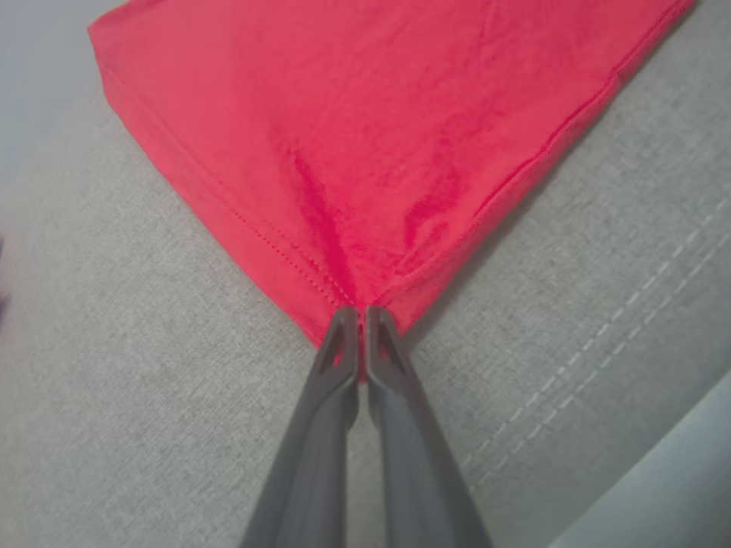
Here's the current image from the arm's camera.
Is the point at [23, 300] more than 30 centimeters from where the picture was taken? Yes or no? no
Please report the distance between the lens and the point at [669, 92]. Around 10.6 centimeters.
What is the distance between the camera and the point at [387, 106]? Estimated at 13.5 centimeters.
Which one is closer up, the point at [147, 289] or the point at [126, 523]? I'd say the point at [126, 523].
